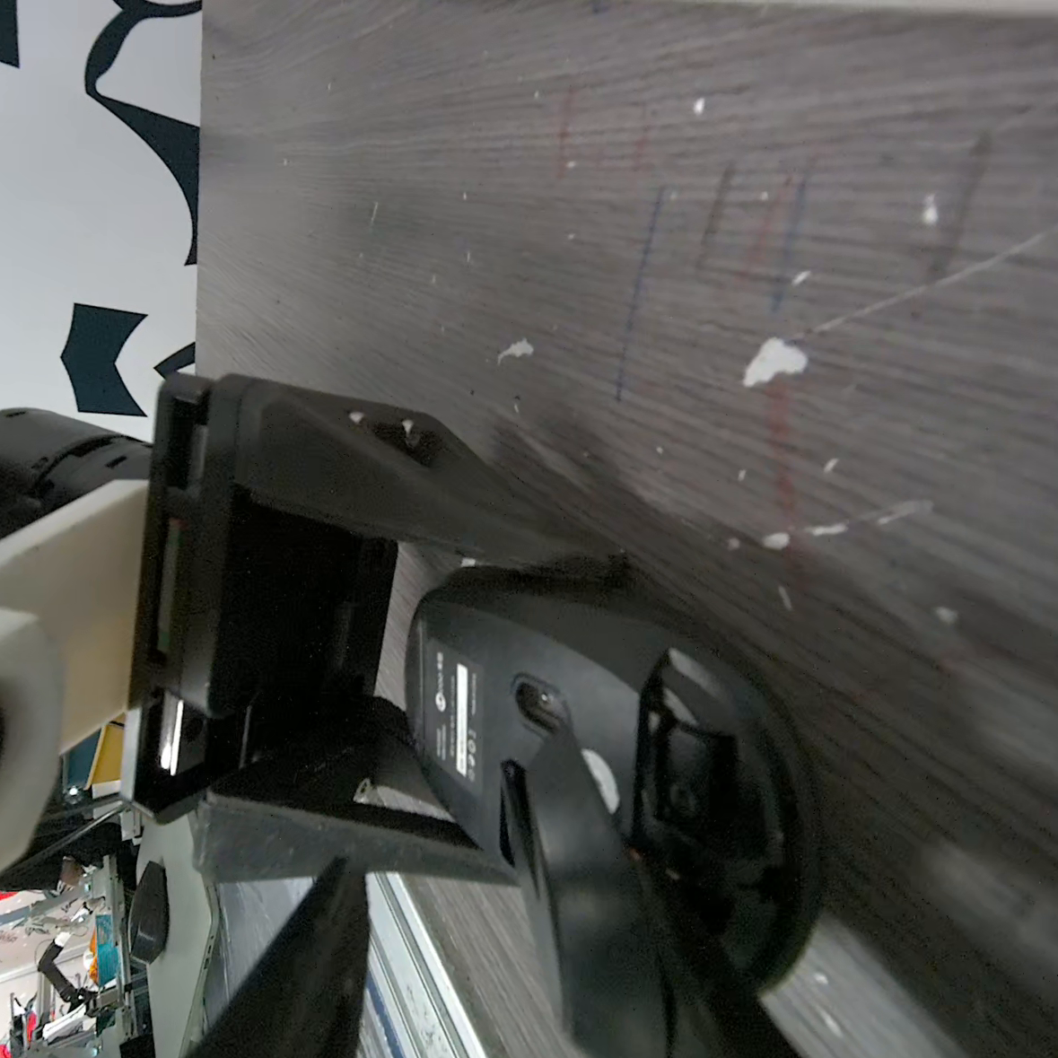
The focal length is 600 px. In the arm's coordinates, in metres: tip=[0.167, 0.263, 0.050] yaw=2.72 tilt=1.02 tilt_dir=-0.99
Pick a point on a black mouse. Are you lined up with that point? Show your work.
Black mouse: at (486, 669)
Spot straight below the gripper: (689, 814)
Gap right in the image ≈ -0.021 m
Gap up in the image ≈ 0.028 m
Image right, in the arm's axes = (cos(yaw), sin(yaw)) = (cos(2.72), sin(2.72)) = (-0.912, 0.409)
Image up, in the arm's axes = (-sin(yaw), cos(yaw)) = (-0.409, -0.912)
Move = gap right * image right + gap up * image up = -0.021 * (-0.912, 0.409) + 0.028 * (-0.409, -0.912) = (0.008, -0.034) m
New position = tip + move = (0.167, 0.263) + (0.008, -0.034) = (0.175, 0.229) m
Length of the move = sqrt(0.008^2 + (-0.034)^2) = 0.035 m
Lined up (within 0.02 m)? 0.035 >= 0.02, so no
